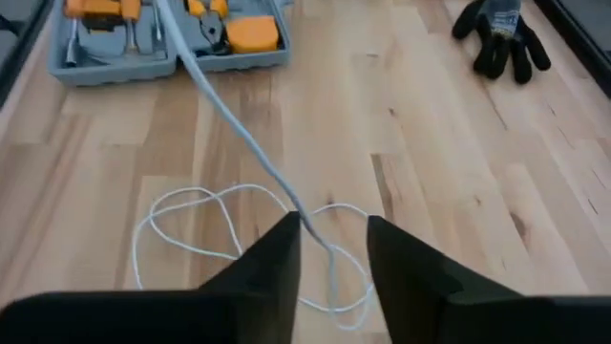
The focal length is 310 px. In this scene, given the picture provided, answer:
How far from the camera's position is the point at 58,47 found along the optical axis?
0.312 m

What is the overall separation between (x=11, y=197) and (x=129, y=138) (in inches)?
3.96

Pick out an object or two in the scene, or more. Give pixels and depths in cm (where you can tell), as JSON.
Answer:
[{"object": "black glove", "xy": [501, 34], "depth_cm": 42.8}, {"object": "white strand", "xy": [224, 114]}]

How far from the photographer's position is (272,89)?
34.8 centimetres

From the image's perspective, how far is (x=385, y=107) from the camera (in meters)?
0.355

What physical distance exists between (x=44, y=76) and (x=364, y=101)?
1.122ft

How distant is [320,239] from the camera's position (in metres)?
0.263

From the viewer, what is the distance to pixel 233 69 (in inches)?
13.80

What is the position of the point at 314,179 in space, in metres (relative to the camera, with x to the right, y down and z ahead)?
(0.007, 0.005, 0.298)

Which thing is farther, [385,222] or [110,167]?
[110,167]

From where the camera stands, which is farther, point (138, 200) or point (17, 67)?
point (17, 67)

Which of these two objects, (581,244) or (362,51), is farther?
(362,51)

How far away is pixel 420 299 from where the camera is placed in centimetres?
6.7

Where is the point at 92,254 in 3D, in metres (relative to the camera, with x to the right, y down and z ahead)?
(-0.168, 0.063, 0.240)

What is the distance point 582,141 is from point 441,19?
249 mm

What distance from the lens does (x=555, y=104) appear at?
393mm

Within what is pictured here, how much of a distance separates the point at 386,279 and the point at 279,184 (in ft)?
0.691

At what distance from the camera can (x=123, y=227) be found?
0.830ft
